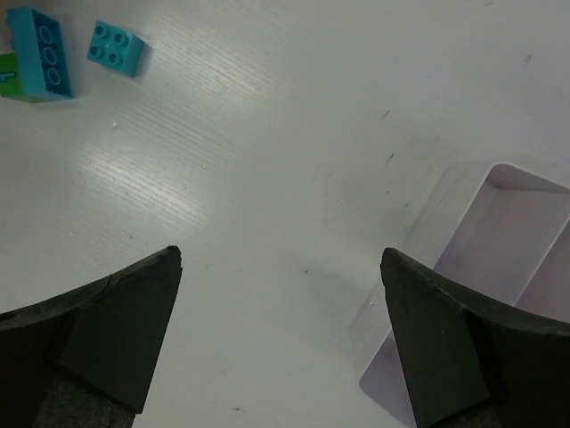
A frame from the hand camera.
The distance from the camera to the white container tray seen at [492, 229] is two hundred seventy-six millimetres.
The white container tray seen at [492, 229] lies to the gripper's right.
